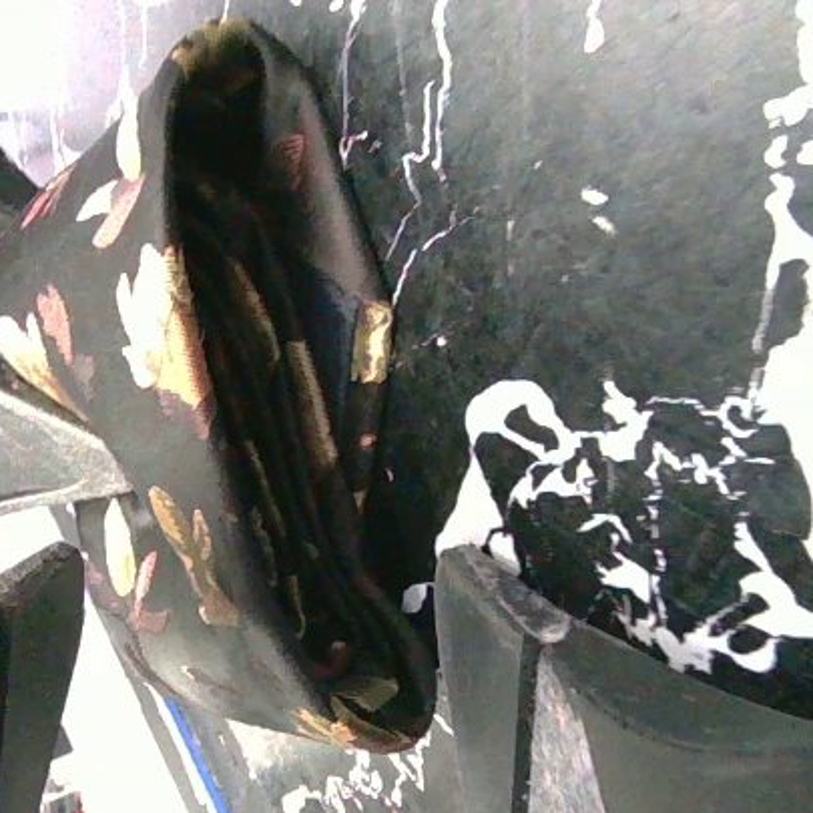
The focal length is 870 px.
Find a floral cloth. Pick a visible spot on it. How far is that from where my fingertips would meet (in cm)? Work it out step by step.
Where the fingertips would meet: at (254, 561), depth ≈ 14.9 cm
Floral cloth: at (177, 294), depth ≈ 12.8 cm
Forward = object depth − fingertip depth = 12.8 − 14.9 = -2.1 cm
Right of the fingertips ≈ -1.0 cm
Down from the fingertips ≈ -4.2 cm
Distance = √(forward² + right² + down²) = √((-2.1)² + (-1.0)² + (-4.2)²) = 4.8 cm
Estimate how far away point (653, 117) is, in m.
0.10
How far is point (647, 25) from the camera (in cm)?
9.3
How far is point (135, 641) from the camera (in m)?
0.18
